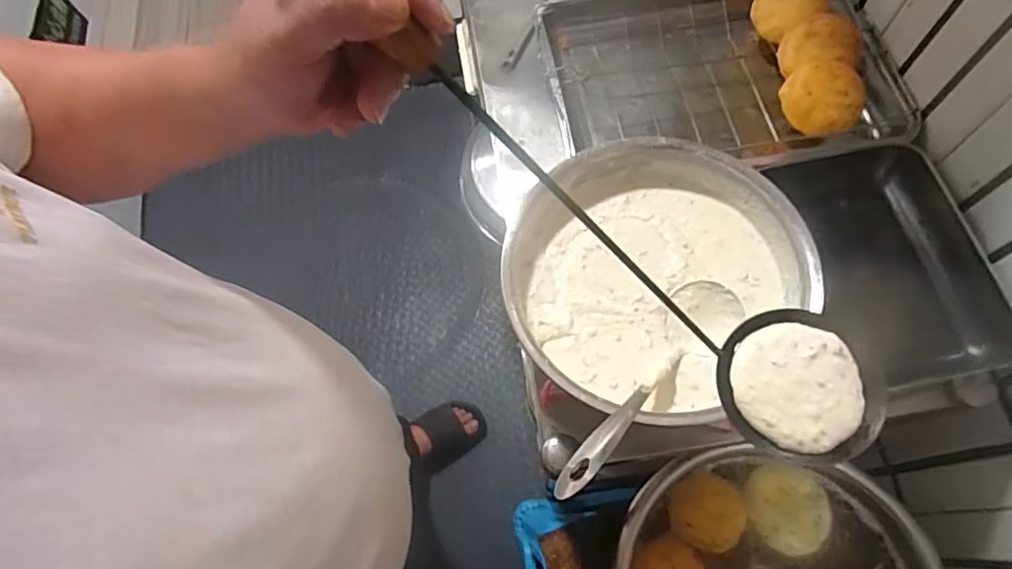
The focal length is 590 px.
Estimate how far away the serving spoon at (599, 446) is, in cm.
50.6
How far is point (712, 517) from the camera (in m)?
0.67
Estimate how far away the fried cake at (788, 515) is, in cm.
68.2
